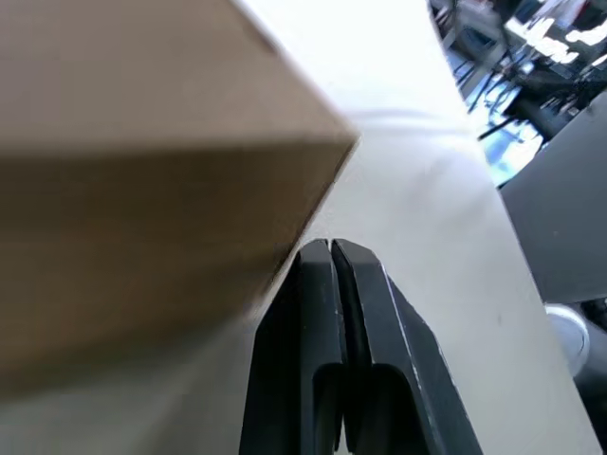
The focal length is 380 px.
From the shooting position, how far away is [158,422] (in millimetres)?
74

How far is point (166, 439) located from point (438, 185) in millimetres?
157

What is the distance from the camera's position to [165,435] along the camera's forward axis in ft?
0.24

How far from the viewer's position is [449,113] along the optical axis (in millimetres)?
251

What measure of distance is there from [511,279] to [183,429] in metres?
0.14

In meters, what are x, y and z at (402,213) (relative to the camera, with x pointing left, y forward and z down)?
(-0.041, 0.154, -0.006)

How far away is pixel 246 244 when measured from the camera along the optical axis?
2.95 inches

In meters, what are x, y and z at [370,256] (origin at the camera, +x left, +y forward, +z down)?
(-0.014, 0.078, 0.006)

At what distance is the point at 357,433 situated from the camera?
0.06 metres

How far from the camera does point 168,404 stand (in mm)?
77

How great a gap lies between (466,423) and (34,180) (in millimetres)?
70

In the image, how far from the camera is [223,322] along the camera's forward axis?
9.4 cm

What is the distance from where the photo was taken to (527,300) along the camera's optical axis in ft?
0.50

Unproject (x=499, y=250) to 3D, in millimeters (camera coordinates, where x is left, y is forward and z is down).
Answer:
(-88, 166, 10)

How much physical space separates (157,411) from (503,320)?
0.12m

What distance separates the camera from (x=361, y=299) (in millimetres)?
66

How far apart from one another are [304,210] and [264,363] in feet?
0.10
